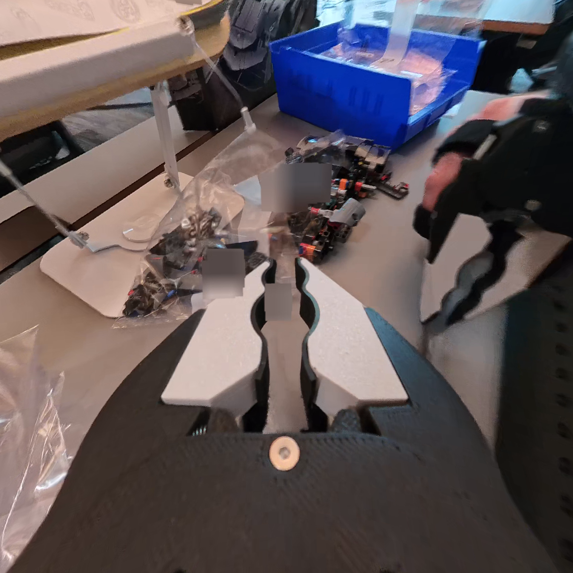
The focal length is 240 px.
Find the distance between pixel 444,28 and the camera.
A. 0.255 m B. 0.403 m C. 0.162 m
B
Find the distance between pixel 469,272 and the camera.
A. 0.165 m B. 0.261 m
B
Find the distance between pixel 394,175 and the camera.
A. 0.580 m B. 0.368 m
B
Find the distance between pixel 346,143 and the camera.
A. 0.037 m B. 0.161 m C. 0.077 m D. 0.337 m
D
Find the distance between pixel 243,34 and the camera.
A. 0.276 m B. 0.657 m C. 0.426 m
C
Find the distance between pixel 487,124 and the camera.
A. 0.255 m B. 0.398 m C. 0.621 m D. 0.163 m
D
